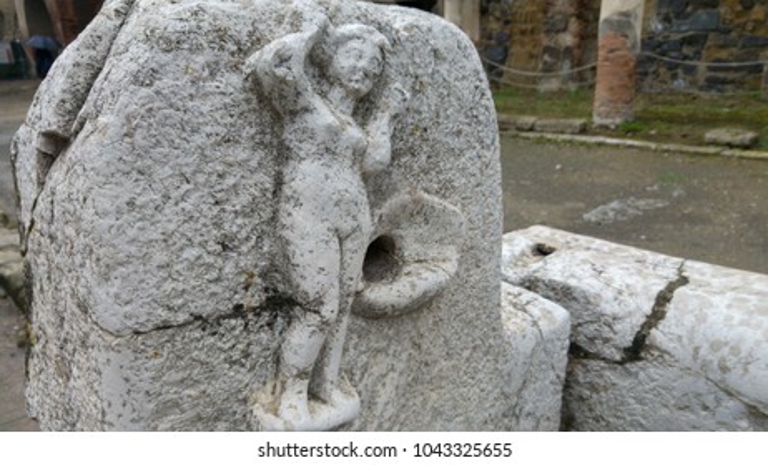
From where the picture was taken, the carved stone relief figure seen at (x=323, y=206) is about 105.8 cm away.
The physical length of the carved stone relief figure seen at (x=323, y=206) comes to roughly 41.0 cm.
